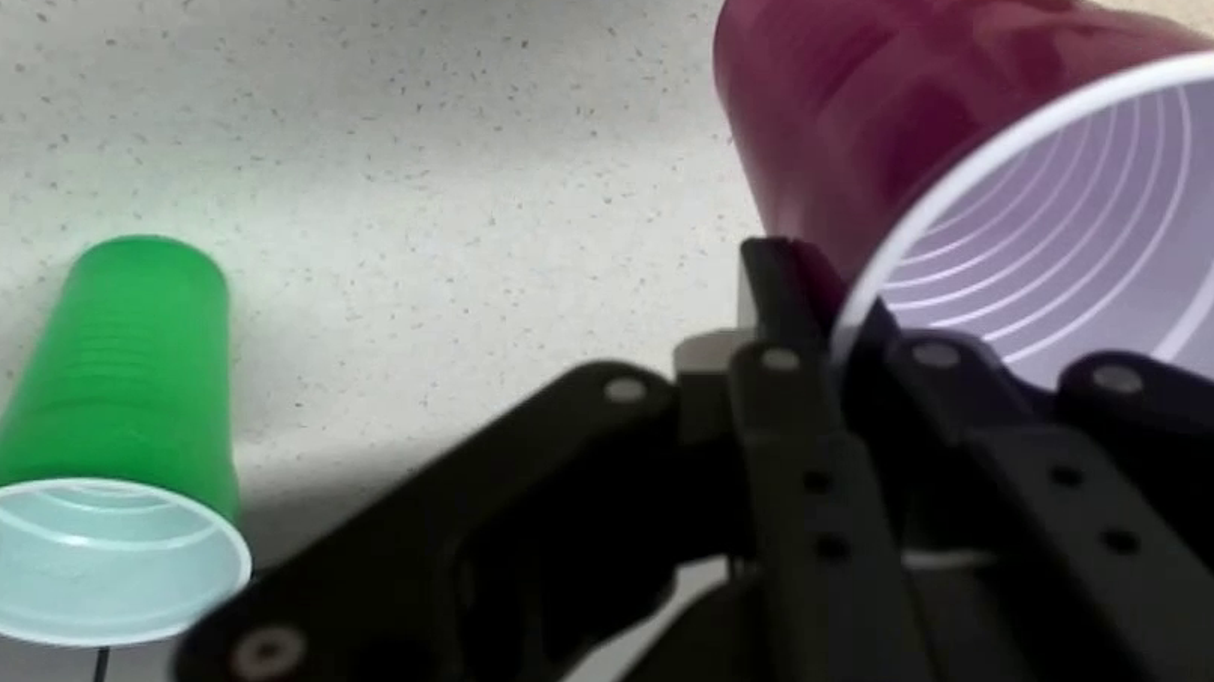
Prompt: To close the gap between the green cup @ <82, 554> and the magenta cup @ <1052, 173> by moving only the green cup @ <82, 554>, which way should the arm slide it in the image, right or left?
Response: right

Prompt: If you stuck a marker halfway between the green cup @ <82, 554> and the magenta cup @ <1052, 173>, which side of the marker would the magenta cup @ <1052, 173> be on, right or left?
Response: right

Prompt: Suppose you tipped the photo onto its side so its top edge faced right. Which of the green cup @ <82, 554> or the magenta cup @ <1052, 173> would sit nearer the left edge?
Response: the green cup

